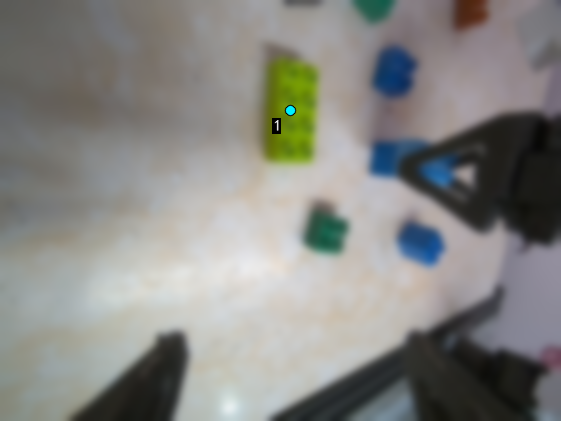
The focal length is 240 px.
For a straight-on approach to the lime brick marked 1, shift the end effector 0.1 cm left and 6.9 cm up.
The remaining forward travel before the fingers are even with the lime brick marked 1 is 11.6 cm.
